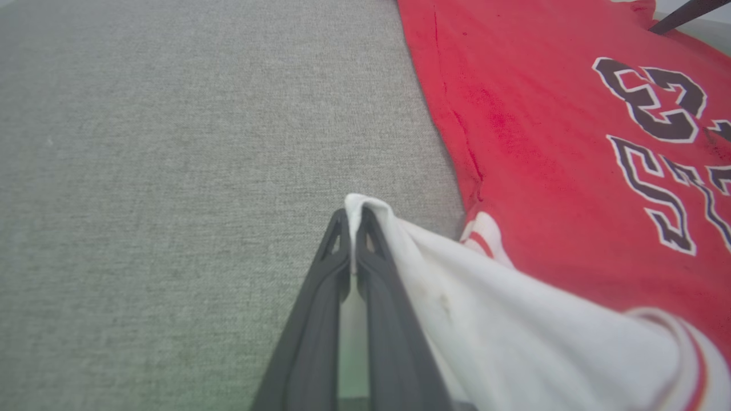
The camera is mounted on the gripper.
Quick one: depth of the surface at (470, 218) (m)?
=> 0.126 m.
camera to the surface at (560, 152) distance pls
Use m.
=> 0.151 m.
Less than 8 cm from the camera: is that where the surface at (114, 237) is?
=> No.
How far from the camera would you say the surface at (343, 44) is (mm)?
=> 196 mm.
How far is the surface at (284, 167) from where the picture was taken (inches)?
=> 5.3 in.
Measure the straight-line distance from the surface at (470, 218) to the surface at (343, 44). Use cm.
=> 15.0 cm.
